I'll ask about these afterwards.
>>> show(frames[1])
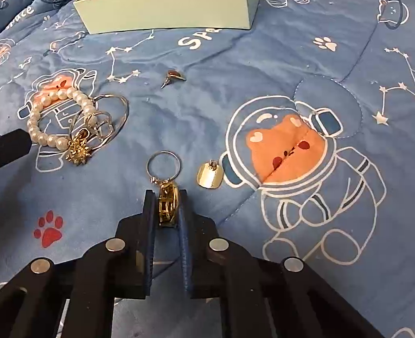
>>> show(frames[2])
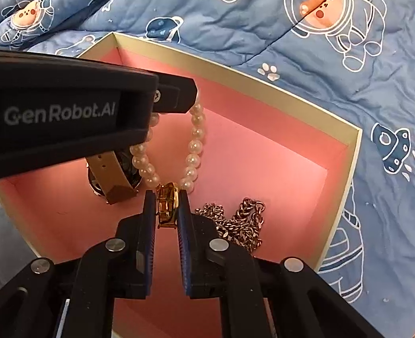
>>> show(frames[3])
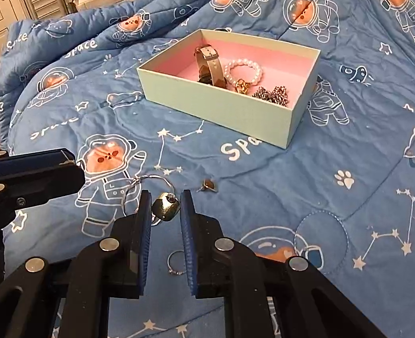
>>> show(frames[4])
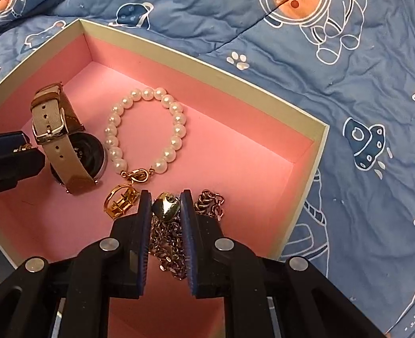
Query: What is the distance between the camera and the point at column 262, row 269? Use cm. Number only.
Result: 7.8
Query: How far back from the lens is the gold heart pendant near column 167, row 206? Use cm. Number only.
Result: 12.2
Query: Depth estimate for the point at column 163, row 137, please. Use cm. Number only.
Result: 16.7
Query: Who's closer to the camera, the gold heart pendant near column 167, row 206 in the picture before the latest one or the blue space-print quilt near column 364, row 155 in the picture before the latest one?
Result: gold heart pendant
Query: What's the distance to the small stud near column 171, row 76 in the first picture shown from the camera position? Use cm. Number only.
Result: 16.8
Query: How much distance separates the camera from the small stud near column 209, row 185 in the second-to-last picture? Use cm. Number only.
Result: 21.8
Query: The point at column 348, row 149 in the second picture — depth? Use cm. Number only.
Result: 13.1
